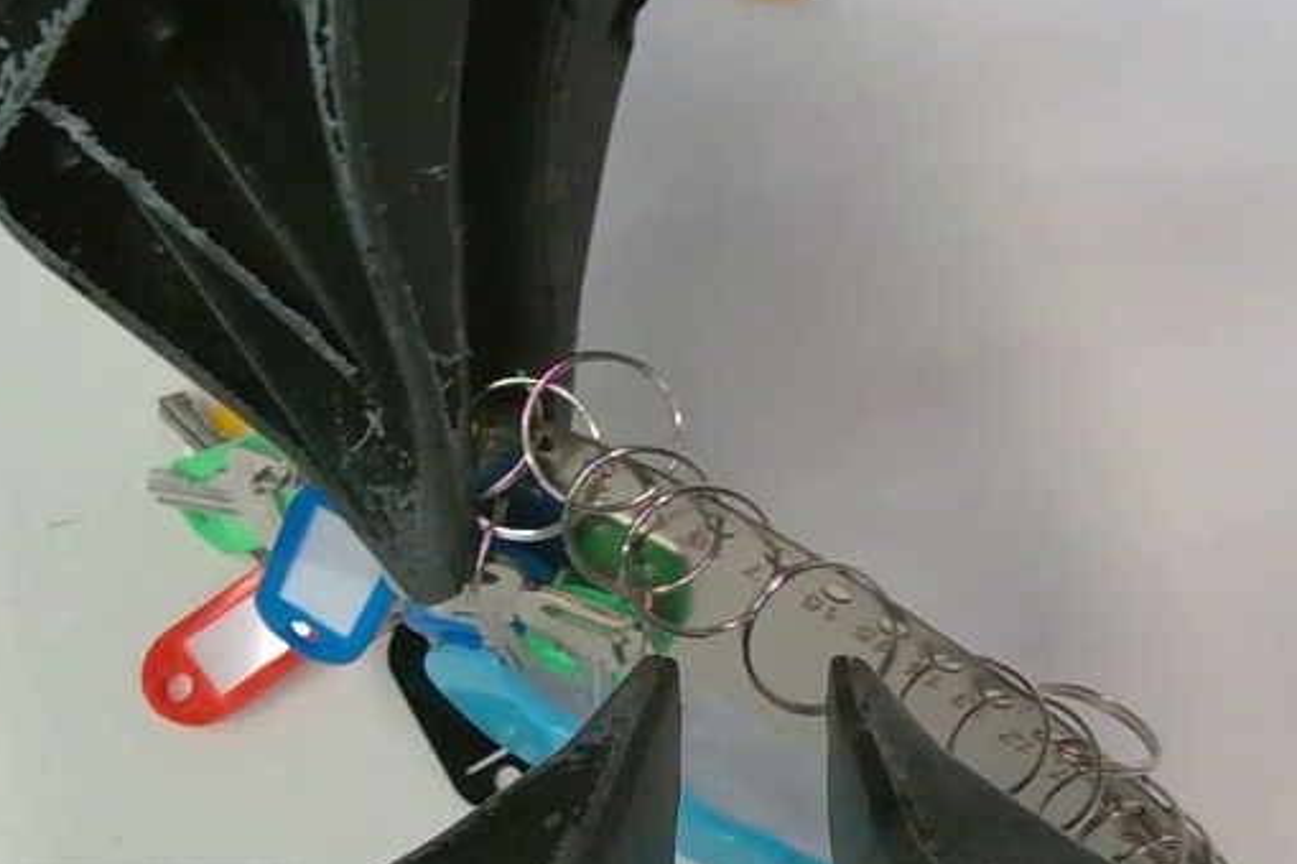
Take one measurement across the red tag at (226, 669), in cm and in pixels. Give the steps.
Actual size ≈ 2.1 cm
Edges: (189, 616), (248, 700)
Size in the image = √((248 − 189)² + (700 − 616)²) = 103 px
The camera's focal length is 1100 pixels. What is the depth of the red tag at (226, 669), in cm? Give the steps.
Distance = focal length × actual size ÷ size in the image = 1100 × 2.1 ÷ 103 = 22.4 cm
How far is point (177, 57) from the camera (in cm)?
12.2
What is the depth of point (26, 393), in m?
0.228
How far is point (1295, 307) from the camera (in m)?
0.380
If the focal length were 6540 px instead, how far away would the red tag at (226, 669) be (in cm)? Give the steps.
Distance = focal length × actual size ÷ size in the image = 6540 × 2.1 ÷ 103 = 133.3 cm
